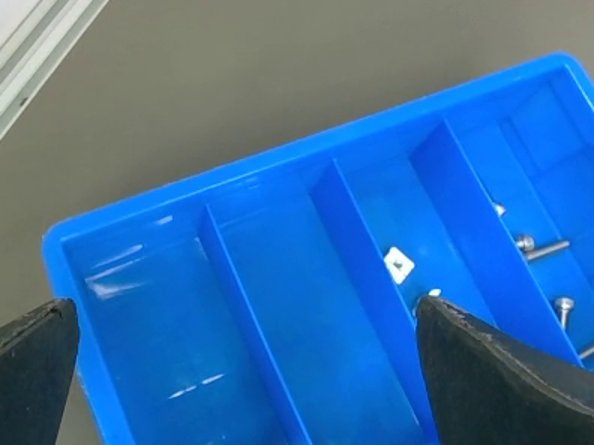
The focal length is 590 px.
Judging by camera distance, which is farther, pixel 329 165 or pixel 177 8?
pixel 177 8

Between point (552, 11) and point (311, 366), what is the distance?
0.37 m

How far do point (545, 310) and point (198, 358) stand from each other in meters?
0.21

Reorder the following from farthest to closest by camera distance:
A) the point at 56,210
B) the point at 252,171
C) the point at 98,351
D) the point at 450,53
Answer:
the point at 450,53
the point at 56,210
the point at 252,171
the point at 98,351

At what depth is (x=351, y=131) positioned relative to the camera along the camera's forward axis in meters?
0.34

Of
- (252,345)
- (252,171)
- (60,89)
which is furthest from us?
(60,89)

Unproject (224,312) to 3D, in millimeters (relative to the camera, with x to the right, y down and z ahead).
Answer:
(-47, 57, 370)

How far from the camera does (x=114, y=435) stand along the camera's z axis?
26.3 cm

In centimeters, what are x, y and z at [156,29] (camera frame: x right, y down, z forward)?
(-10.6, -14.5, 43.4)

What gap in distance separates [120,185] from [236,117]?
0.10 metres

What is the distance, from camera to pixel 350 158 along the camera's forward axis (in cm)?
37.1

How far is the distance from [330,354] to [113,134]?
0.21 m

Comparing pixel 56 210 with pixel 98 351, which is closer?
pixel 98 351

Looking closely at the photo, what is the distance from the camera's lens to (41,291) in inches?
13.91

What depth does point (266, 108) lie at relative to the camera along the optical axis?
431 mm

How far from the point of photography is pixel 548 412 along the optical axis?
87 millimetres

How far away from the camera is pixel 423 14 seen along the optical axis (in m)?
0.49

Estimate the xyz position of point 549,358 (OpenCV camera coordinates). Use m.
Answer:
(0.043, 0.024, 0.104)

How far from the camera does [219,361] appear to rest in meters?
0.36

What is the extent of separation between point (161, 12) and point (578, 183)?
1.060 ft

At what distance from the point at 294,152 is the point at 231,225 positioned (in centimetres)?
8.2

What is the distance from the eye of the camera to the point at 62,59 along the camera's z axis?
412 mm

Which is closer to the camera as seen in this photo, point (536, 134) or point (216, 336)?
point (216, 336)
